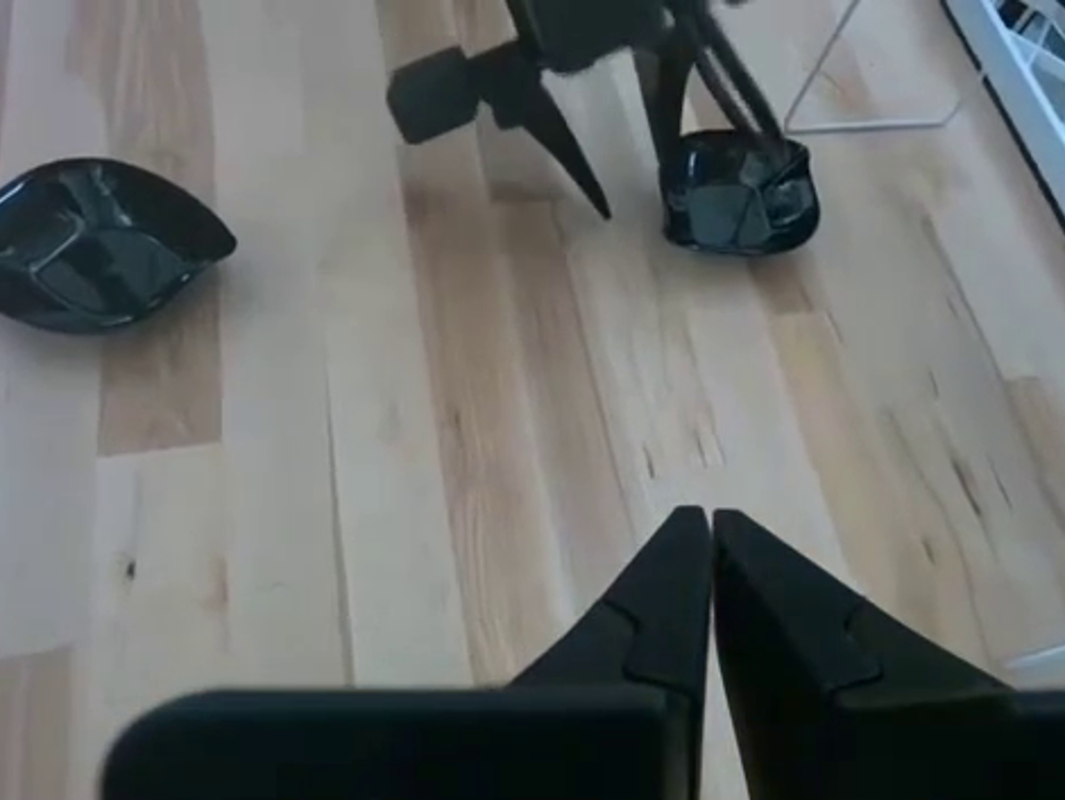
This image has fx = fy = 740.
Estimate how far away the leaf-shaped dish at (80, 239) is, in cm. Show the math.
Real size ~ 7.5 cm
Opposite edges: (34, 170), (131, 323)
Size in the image = sqrt((131 - 34)**2 + (323 - 170)**2) = 181 px
Depth = focal length * real size / size in the image = 740 * 7.5 / 181 = 30.7 cm
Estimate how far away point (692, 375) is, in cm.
36.4
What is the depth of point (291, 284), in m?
0.331
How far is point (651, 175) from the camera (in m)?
0.403
